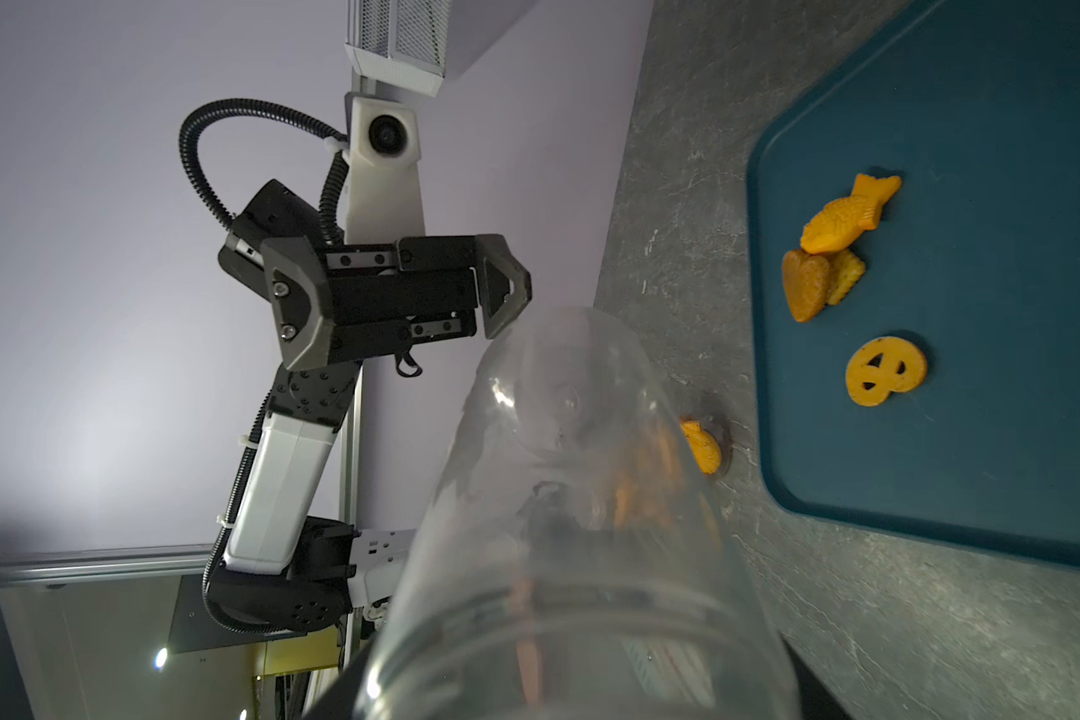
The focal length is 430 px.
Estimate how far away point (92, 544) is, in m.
0.672
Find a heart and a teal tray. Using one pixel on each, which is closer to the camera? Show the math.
Heart: at (803, 269), depth ≈ 31.2 cm
Teal tray: at (1024, 458), depth ≈ 21.3 cm
Depths: 21.3 < 31.2
Closer to the camera: teal tray
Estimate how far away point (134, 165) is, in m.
0.543
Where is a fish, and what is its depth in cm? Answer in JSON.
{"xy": [850, 216], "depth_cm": 28.9}
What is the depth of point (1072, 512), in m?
0.196
